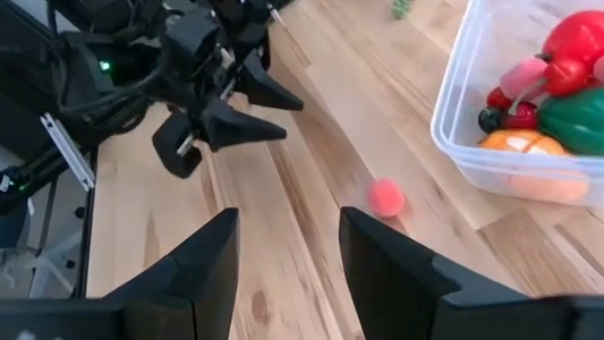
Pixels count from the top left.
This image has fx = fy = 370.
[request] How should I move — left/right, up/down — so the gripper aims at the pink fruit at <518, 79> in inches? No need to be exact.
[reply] Right: 7 inches, up: 1 inch.
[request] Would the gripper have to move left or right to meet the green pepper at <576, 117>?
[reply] Right.
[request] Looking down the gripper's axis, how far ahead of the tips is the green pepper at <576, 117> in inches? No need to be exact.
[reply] 6 inches.
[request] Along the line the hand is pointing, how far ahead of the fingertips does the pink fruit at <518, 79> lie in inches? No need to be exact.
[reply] 8 inches.
